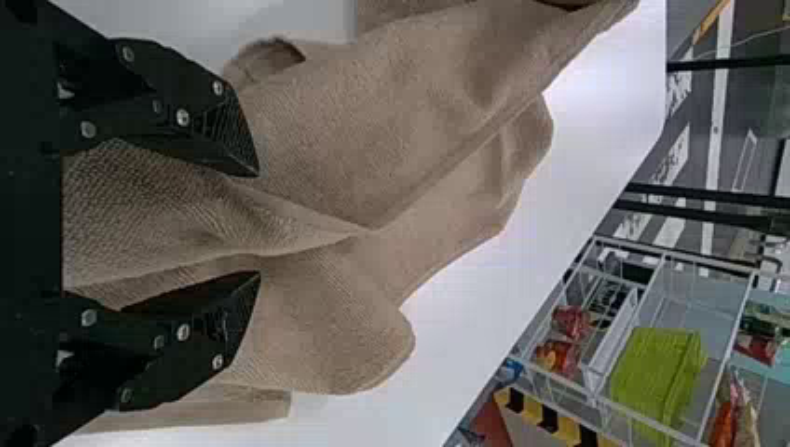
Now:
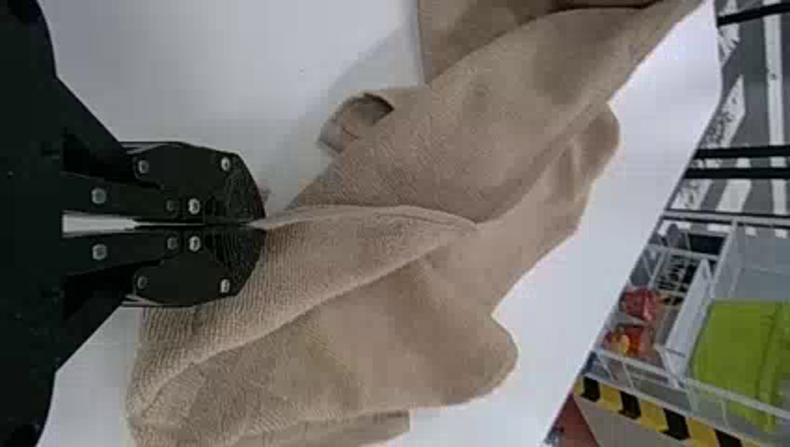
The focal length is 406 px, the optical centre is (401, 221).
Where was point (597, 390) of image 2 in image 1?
[521, 402]
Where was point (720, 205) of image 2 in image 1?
[656, 240]
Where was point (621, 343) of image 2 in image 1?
[548, 358]
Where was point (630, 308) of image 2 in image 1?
[561, 326]
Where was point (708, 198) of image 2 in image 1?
[647, 231]
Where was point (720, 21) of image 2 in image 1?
[675, 66]
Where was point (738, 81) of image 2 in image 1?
[686, 128]
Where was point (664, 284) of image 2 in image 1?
[595, 306]
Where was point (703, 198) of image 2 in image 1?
[642, 231]
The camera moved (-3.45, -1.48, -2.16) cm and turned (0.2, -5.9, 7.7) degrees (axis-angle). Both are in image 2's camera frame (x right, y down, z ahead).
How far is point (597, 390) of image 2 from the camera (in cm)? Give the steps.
In image 1: (521, 402)
Lens distortion: small
Corrected for the turn = (521, 402) rotated by (-0.2, 5.9, -7.7) degrees = (593, 390)
Parallax in x = 593 − 597 = -4 px, too small to triangulate
Estimated depth ≈ 201.4 cm
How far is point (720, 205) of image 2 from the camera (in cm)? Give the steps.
In image 1: (656, 240)
Lens distortion: small
Corrected for the turn = (656, 240) rotated by (-0.2, 5.9, -7.7) degrees = (719, 203)
Parallax in y = 203 − 205 = -2 px, too small to triangulate
Estimated depth ≈ 365.0 cm
